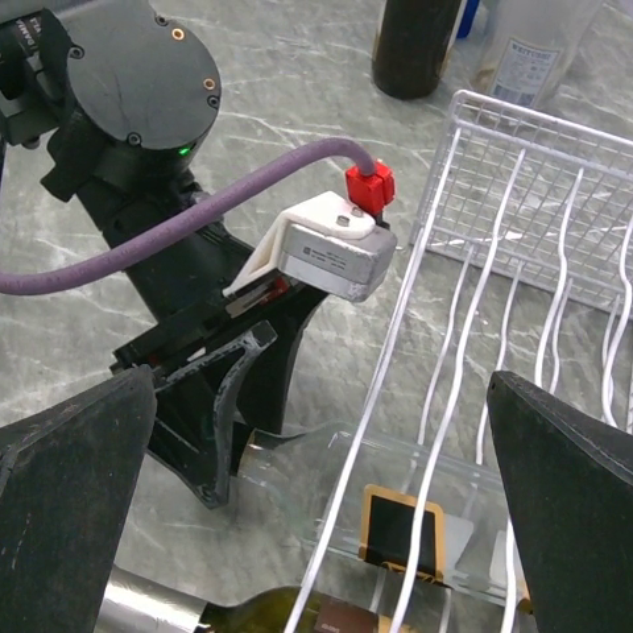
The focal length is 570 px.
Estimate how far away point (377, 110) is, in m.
0.56
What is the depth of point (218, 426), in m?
0.28
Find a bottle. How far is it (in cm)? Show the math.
Position in the image: (537, 29)
Edge pixels: (486, 28), (574, 57)
Size in the image = sqrt((574 - 486)^2 + (57 - 28)^2) = 93 px
Physical size ≈ 8.4 cm
Distance = focal length * physical size / size in the image = 570 * 8.4 / 93 = 51.5 cm
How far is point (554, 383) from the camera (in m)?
0.42
